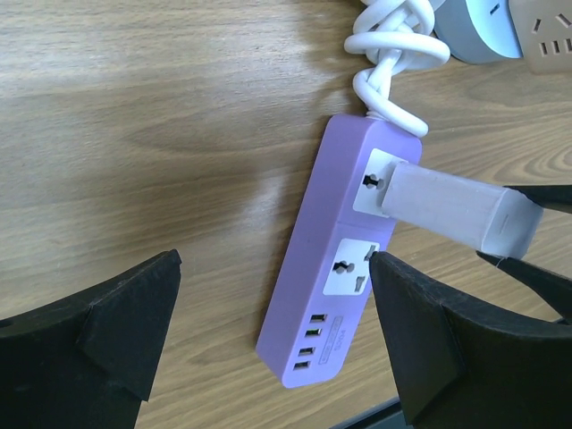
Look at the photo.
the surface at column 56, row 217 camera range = 0.163 meters
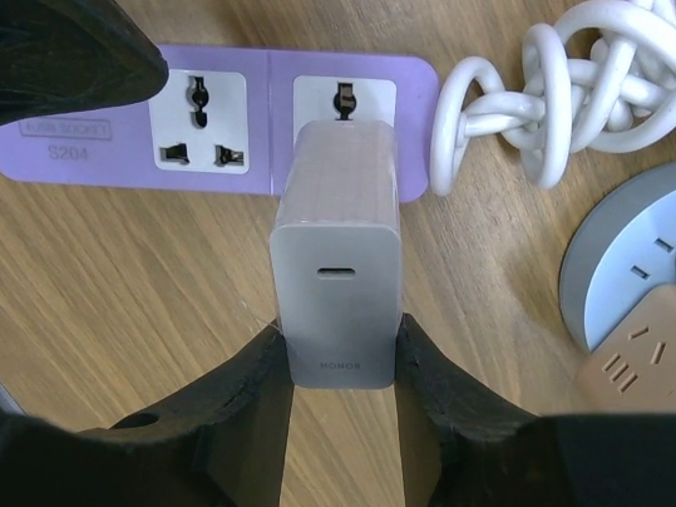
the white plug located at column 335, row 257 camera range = 0.109 meters
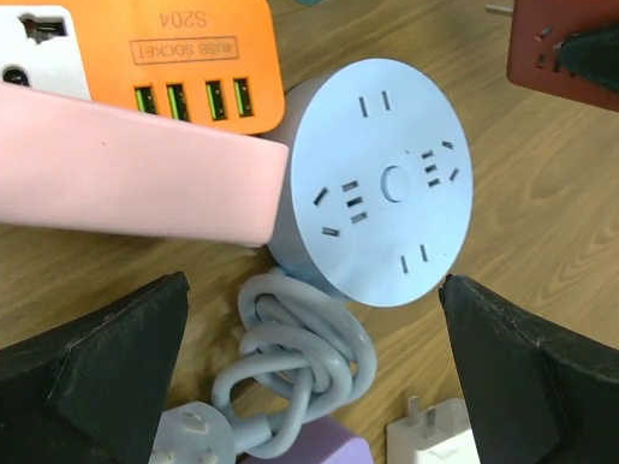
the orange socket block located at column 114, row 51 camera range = 0.137 meters
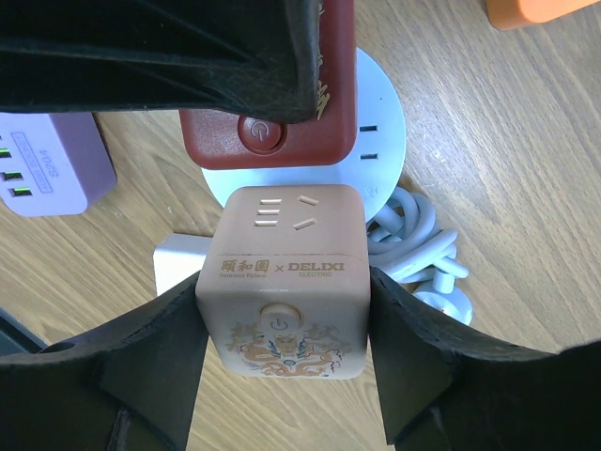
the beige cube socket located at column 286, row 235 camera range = 0.128 meters
